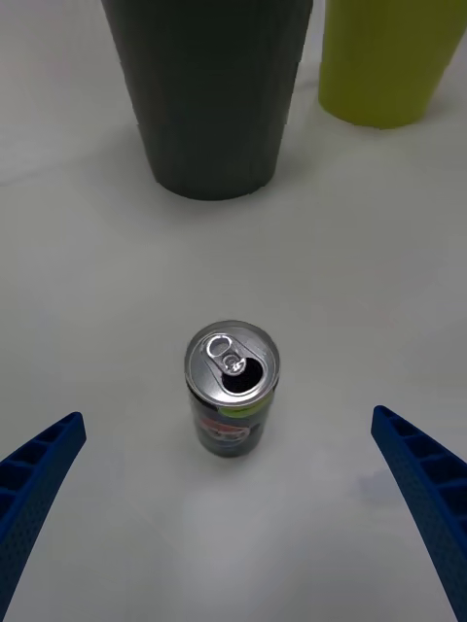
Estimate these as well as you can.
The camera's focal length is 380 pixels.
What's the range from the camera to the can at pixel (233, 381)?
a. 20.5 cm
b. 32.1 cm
a
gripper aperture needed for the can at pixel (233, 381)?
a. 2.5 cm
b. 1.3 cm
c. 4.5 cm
c
